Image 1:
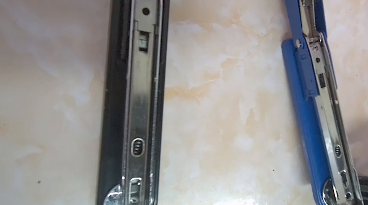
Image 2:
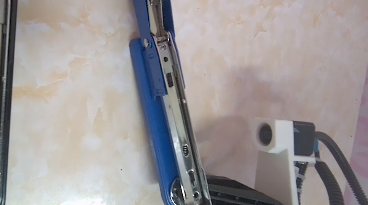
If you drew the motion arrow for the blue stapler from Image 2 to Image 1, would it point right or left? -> right
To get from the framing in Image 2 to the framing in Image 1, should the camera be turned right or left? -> left
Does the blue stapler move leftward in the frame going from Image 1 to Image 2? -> yes
